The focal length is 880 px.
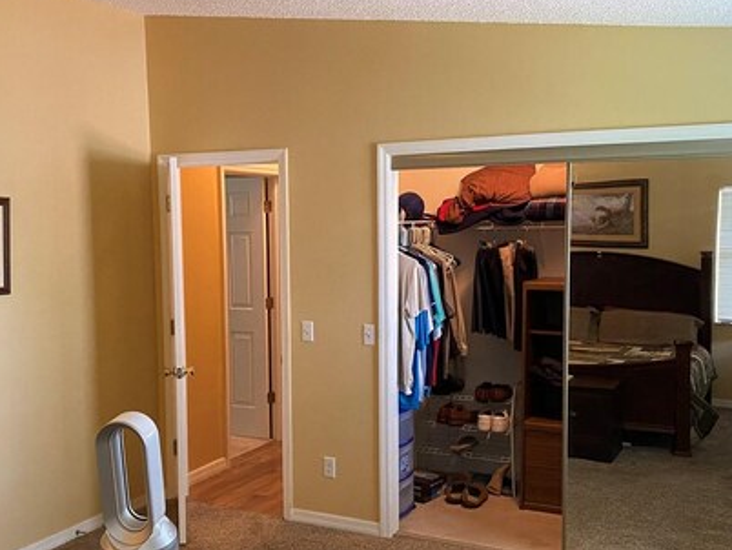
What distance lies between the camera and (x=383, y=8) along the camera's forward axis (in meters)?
3.91

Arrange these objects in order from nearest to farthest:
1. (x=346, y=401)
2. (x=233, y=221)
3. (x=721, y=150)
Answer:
(x=721, y=150) < (x=346, y=401) < (x=233, y=221)

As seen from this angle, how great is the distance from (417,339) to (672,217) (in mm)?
1510

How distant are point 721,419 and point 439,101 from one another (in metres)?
1.95

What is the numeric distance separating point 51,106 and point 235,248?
2.40 metres

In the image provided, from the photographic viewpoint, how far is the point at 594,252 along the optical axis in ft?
13.3

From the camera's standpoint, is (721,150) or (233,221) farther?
(233,221)

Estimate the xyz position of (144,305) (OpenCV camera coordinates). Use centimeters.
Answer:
(-128, 17, 504)

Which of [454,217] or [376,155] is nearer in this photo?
[376,155]

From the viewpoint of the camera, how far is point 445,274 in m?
5.19

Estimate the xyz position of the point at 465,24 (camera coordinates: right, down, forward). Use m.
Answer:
(0.46, -1.17, 4.20)

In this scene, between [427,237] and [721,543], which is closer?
[721,543]

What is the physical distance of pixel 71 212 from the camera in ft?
14.8

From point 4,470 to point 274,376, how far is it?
2.77 meters

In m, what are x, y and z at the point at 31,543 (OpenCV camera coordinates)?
(-1.67, 1.34, 4.24)

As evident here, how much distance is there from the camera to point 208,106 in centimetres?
486

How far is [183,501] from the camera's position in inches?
173

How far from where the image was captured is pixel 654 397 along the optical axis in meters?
4.02

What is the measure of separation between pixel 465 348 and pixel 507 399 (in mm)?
399

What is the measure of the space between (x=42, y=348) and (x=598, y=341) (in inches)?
106

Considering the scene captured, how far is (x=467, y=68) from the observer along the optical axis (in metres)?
4.22

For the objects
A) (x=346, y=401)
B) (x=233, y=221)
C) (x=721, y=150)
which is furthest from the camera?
(x=233, y=221)

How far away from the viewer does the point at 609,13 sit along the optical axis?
3.59m
